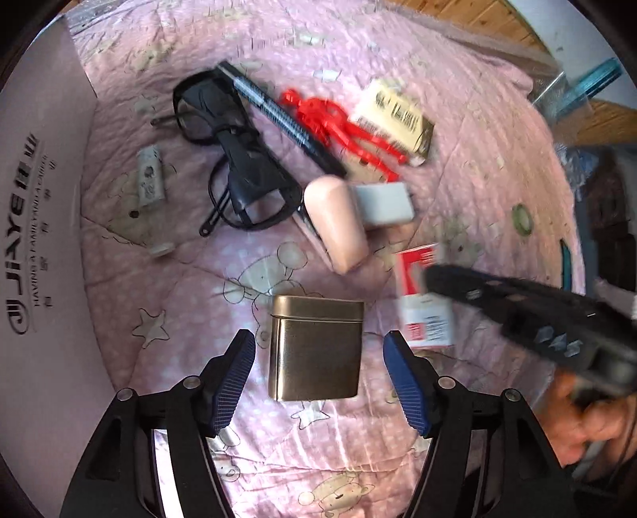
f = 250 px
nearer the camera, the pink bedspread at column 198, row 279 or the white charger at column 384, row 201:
The pink bedspread.
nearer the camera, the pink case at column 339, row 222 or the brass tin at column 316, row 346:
The brass tin.
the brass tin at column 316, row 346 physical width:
1.7 inches.
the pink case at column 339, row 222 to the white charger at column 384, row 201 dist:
2.0 inches.
